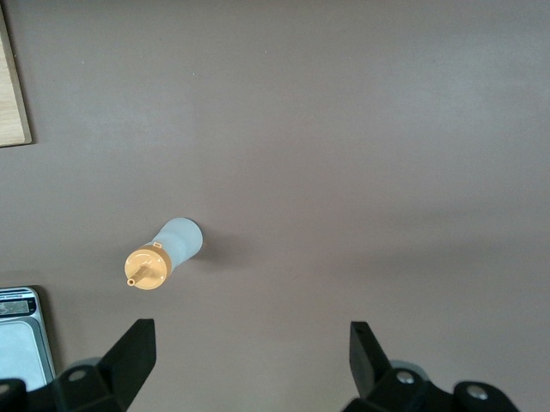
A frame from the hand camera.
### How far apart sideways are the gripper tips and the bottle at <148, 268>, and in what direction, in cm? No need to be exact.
14 cm to the left

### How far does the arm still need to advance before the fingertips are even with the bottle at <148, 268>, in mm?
239 mm

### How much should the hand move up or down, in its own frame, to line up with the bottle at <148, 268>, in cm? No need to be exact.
4 cm down

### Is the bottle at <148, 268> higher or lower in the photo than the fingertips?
higher

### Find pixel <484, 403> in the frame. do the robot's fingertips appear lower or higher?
higher

